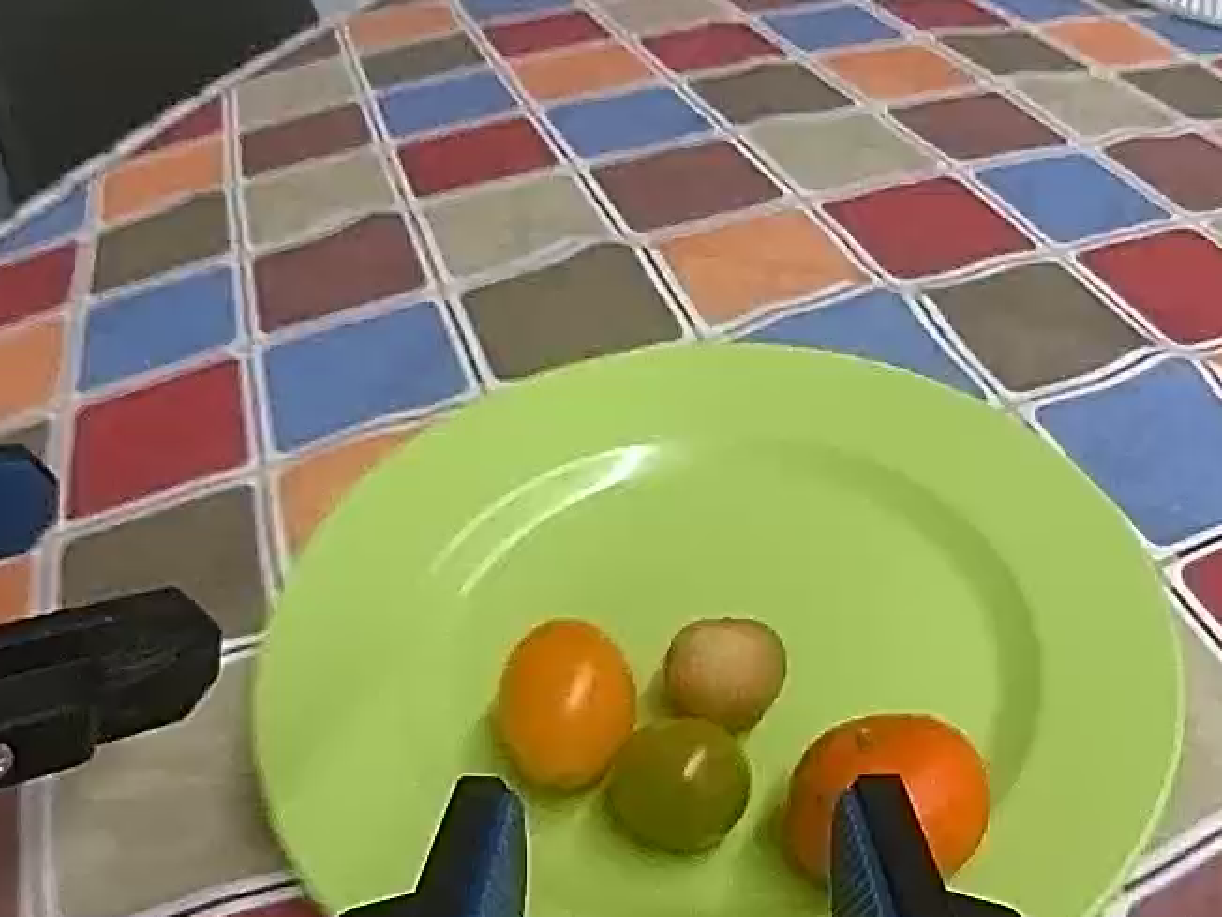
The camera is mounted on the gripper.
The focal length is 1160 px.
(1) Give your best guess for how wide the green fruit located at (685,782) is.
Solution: 3.0 centimetres
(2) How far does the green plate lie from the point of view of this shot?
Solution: 30.4 centimetres
